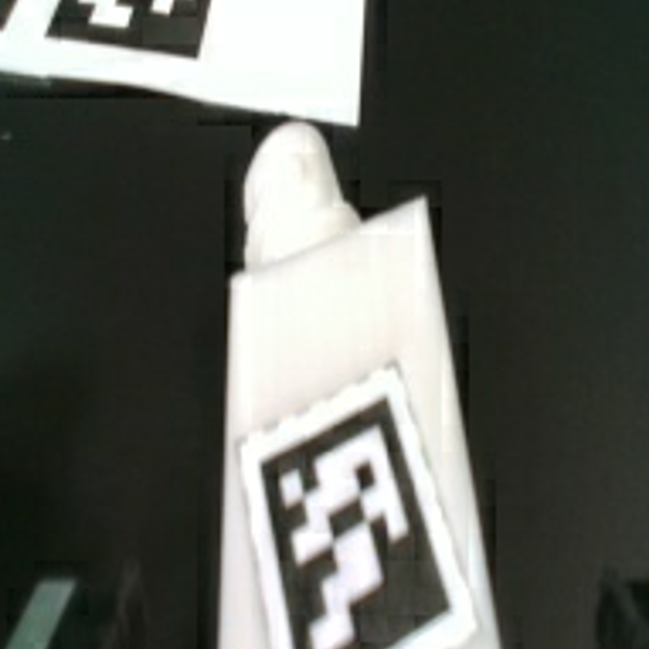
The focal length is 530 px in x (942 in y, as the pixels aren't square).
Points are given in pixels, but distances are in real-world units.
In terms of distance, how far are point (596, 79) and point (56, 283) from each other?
16.0 centimetres

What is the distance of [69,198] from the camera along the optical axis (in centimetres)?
14.3

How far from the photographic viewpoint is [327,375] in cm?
8.1

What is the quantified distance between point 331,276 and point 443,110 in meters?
0.09

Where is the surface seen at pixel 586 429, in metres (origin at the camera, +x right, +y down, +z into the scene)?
(0.059, 0.013, 0.120)

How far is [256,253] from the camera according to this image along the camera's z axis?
0.342 feet

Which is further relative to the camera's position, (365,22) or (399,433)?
(365,22)

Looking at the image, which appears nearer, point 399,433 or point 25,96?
point 399,433

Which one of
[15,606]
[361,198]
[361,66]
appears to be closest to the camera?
[15,606]

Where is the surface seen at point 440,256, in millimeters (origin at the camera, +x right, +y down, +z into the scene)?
(30, -10, 139)

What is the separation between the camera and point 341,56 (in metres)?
0.17

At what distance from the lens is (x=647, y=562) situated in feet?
0.35

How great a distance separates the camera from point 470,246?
14.0cm

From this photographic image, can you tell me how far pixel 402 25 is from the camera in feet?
0.58

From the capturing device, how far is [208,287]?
0.437ft

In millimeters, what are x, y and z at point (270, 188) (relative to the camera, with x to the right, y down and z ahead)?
(-11, -15, 107)

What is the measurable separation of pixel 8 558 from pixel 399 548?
3.16 inches

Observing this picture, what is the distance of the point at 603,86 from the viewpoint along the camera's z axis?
16.7cm

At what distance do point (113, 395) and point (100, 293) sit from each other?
0.02 m

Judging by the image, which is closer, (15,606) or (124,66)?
(15,606)

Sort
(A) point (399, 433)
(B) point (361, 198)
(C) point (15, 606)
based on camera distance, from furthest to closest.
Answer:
(B) point (361, 198) → (C) point (15, 606) → (A) point (399, 433)
